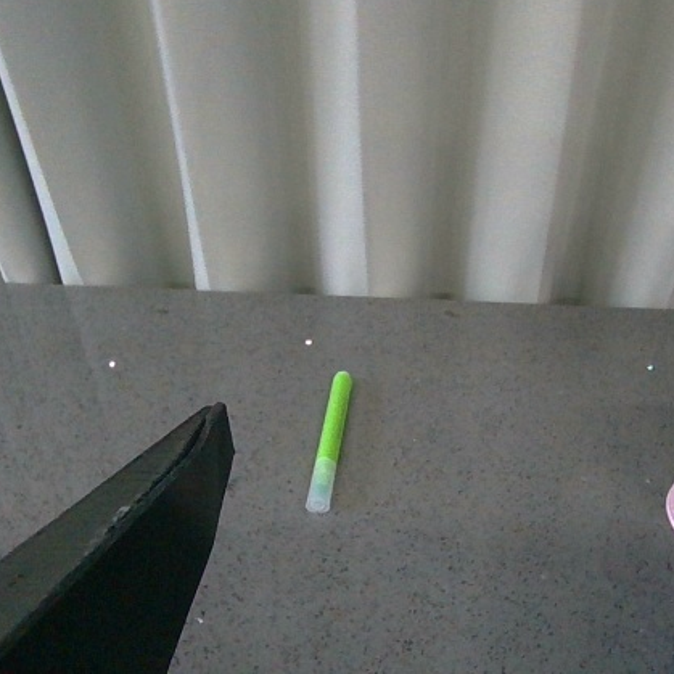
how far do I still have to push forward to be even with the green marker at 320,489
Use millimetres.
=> 234 millimetres.
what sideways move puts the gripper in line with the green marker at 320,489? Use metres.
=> 0.080 metres to the left.
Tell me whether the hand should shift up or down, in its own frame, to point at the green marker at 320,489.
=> Down.
